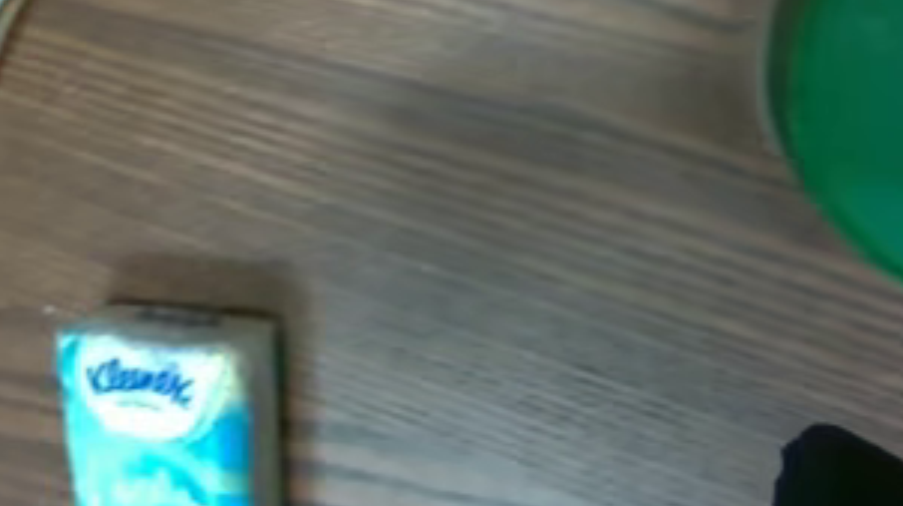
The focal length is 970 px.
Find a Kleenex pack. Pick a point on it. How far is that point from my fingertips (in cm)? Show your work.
Where the fingertips would meet: at (315, 471), depth ≈ 9.5 cm
Kleenex pack: at (168, 393), depth ≈ 23.2 cm
Ahead = object depth - fingertip depth = 23.2 - 9.5 = 13.7 cm
Right of the fingertips ≈ -3.5 cm
Down from the fingertips ≈ 3.2 cm
Total distance = √(ahead² + right² + down²) = √(13.7² + (-3.5)² + 3.2²) = 14.5 cm
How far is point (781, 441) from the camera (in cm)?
21.5
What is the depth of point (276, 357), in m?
0.252
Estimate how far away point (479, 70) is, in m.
0.223
